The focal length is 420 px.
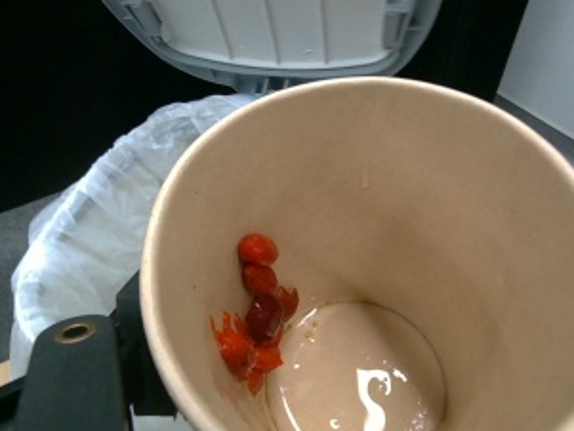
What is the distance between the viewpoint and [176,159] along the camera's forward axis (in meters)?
0.297

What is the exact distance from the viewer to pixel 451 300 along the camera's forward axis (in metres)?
0.134

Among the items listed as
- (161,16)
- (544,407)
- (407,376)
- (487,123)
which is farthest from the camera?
(161,16)

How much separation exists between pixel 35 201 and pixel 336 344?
1490 millimetres

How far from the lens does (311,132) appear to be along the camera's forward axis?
105 millimetres

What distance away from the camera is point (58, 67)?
3.710 ft

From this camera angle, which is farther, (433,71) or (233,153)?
(433,71)

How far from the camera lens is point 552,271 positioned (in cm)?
7.8

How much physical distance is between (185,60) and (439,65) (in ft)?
4.377

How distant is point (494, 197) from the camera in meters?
0.091

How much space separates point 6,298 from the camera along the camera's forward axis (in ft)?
4.186

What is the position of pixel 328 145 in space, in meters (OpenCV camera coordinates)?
(0.011, -0.019, 0.111)

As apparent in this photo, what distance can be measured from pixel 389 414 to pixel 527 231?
87mm

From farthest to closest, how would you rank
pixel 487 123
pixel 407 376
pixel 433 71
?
pixel 433 71 → pixel 407 376 → pixel 487 123

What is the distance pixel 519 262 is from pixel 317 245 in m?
0.076

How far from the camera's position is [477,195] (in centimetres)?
9.6

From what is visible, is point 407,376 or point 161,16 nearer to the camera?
point 407,376

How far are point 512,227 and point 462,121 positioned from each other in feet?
0.086

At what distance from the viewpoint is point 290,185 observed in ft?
0.393

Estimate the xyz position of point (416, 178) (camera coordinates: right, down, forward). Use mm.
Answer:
(36, -10, 113)

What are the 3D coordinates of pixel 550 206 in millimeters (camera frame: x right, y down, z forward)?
(52, -2, 78)

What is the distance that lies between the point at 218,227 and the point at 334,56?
0.203 metres

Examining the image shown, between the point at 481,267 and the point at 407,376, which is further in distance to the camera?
the point at 407,376
